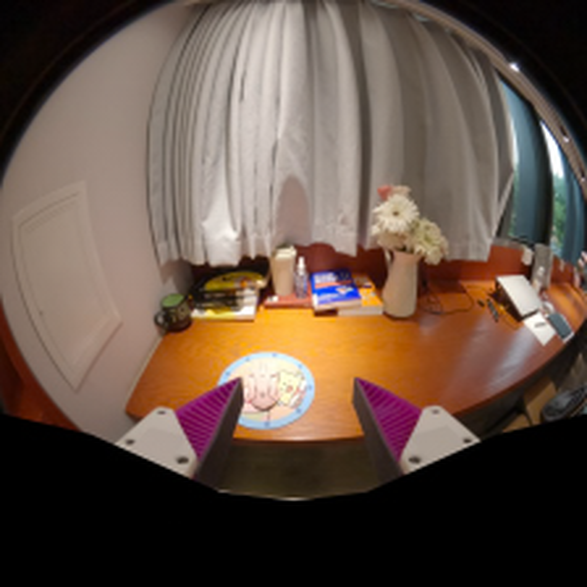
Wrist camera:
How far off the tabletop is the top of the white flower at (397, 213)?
35.8 centimeters
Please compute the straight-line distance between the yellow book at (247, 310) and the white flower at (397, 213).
51.2 centimeters
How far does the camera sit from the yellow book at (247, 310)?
70.2 centimeters
